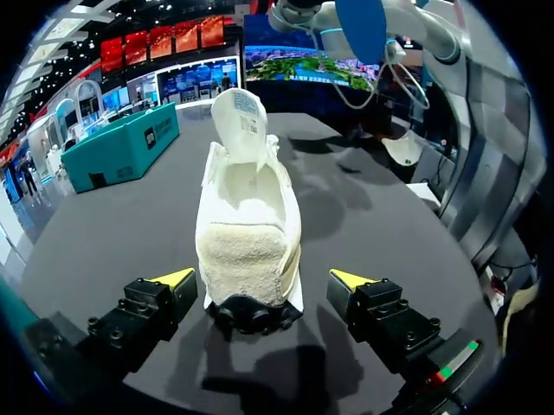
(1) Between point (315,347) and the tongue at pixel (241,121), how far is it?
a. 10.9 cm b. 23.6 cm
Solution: b
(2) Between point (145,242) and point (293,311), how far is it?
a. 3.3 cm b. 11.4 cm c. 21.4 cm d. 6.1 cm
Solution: c
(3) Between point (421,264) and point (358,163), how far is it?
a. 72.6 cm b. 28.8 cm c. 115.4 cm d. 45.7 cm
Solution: b
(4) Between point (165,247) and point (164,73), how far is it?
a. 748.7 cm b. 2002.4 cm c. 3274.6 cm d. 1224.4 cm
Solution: a
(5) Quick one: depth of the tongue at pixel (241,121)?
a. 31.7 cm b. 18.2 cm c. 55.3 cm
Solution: b
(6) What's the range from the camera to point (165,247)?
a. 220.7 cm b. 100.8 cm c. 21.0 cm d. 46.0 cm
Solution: c
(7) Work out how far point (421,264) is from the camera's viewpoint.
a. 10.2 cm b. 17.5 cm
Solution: b
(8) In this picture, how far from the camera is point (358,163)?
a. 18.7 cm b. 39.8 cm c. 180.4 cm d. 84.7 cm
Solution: b
